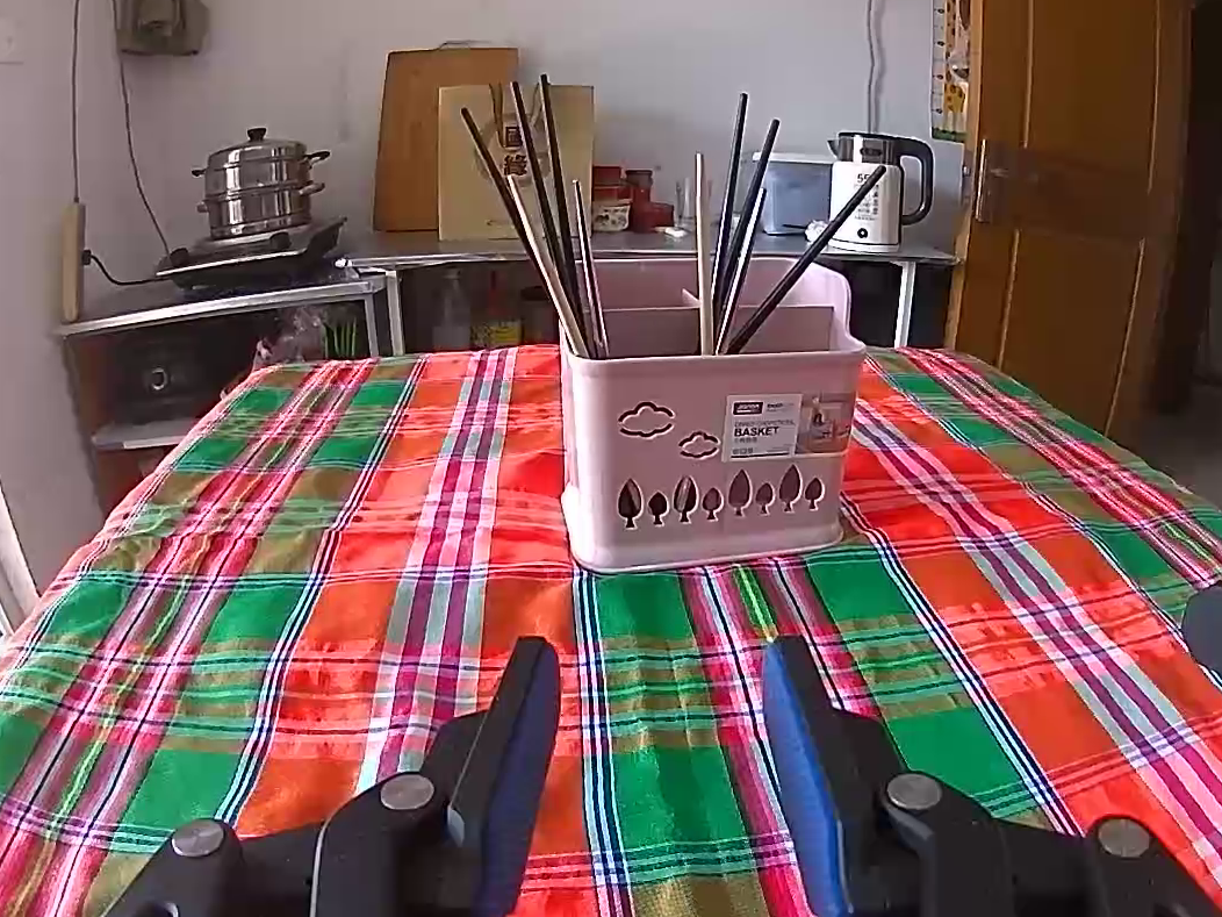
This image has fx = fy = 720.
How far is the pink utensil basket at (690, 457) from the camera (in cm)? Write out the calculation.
Actual size: about 14.3 cm
Opposite edges: (564, 417), (853, 414)
Size in pixels = sqrt((853 - 564)^2 + (417 - 414)^2) = 289 px
Depth = focal length * actual size / size in pixels = 720 * 14.3 / 289 = 35.6 cm
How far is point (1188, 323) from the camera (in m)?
2.62
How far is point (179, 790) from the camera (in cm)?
20.1
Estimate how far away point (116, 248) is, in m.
1.19
